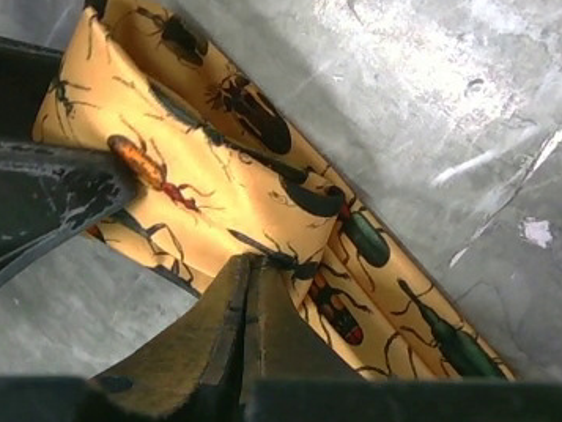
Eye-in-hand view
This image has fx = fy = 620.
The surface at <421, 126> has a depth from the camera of 5.1 inches.
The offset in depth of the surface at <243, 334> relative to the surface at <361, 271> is -1.9 inches.
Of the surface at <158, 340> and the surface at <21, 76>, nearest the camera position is the surface at <158, 340>.
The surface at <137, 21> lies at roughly 5.6 inches from the camera.
